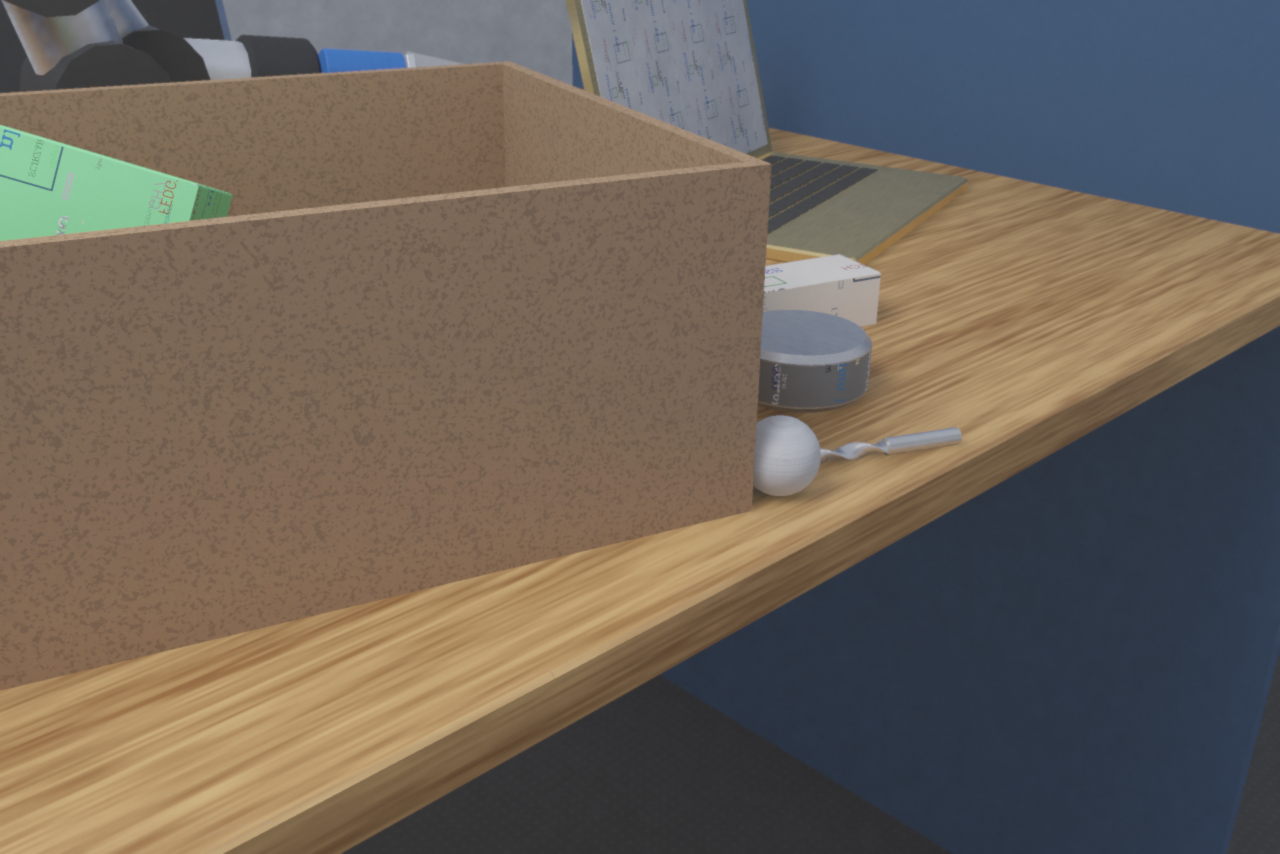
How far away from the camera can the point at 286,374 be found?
0.499m

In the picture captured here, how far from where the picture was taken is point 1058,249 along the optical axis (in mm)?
1050

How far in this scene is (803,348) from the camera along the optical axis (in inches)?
29.14

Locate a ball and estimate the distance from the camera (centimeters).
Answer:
[784, 456], 62.6 centimeters

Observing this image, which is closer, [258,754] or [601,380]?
[258,754]

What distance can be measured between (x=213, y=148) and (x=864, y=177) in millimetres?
657

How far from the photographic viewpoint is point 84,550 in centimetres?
48.9

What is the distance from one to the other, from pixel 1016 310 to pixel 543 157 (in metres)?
0.360

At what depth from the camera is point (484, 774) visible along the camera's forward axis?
1700mm

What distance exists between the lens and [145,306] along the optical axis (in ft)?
1.527

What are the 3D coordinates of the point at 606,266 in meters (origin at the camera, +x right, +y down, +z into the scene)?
(-0.014, -0.067, 0.546)

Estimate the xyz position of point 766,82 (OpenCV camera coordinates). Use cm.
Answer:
(14.1, -38.4, 145.6)

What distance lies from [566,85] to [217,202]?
253mm

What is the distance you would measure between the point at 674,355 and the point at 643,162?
0.413 feet

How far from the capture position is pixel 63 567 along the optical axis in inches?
19.20

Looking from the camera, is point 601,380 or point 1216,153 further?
point 1216,153

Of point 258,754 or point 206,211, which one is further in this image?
point 206,211

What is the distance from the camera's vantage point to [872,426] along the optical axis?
0.729m
